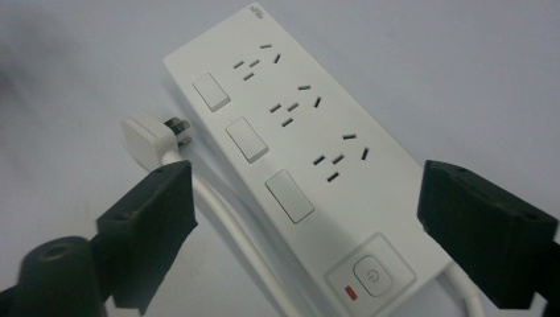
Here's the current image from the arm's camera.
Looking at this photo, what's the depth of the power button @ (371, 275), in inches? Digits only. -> 5.5
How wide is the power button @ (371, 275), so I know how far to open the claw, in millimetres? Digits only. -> 12
